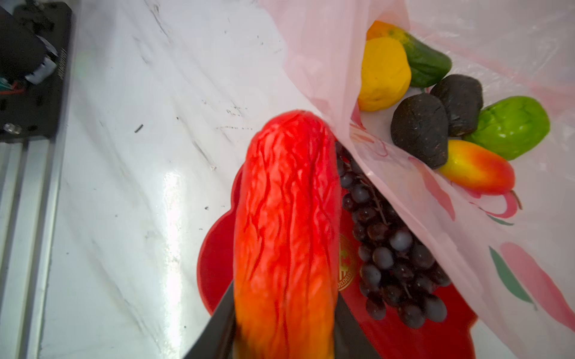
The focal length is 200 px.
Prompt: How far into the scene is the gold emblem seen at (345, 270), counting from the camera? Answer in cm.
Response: Roughly 22.1 cm

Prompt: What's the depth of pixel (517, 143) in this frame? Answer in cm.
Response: Roughly 22.2 cm

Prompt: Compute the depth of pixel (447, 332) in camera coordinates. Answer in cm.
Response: Roughly 17.5 cm

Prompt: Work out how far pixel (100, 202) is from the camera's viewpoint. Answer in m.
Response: Roughly 0.228 m

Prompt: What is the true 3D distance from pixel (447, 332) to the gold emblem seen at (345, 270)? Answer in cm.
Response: Roughly 9.2 cm

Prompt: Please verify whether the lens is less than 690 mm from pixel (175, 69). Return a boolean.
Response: True

